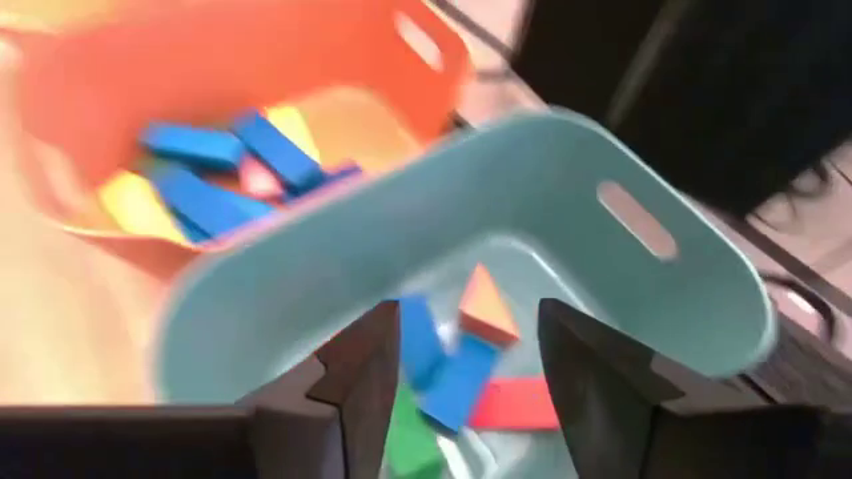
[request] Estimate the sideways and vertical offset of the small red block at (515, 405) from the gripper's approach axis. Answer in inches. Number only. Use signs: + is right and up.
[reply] [1.8, -5.6]
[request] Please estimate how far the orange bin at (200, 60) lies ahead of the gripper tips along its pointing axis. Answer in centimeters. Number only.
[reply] 27.1
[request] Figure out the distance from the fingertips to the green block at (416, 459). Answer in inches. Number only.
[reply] 6.3
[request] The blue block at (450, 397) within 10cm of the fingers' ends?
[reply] no
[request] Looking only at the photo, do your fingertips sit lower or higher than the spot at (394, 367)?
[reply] higher
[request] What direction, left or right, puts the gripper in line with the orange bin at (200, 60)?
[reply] left
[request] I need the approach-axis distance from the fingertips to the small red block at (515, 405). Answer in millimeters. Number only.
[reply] 129
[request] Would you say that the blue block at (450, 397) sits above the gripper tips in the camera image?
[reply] no
